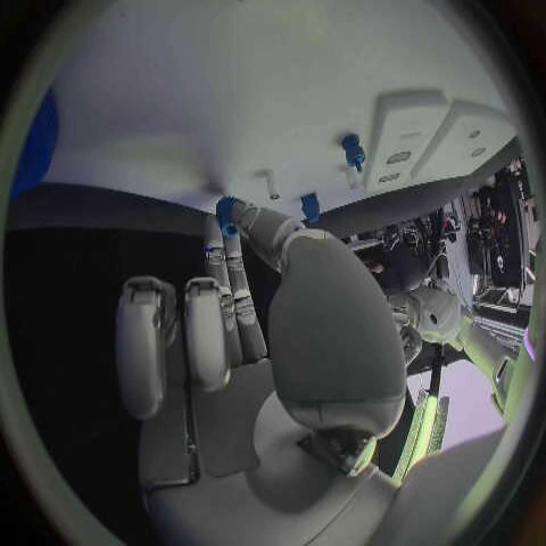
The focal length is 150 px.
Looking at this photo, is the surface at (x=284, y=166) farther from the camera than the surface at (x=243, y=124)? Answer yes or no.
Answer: yes
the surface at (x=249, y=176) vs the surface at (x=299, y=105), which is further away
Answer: the surface at (x=249, y=176)
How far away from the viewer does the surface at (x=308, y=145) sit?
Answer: 9.3 cm
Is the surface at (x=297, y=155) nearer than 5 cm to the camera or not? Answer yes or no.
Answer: no
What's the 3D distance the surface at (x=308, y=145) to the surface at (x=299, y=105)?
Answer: 3.3 cm
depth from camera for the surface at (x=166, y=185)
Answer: 9.5 cm
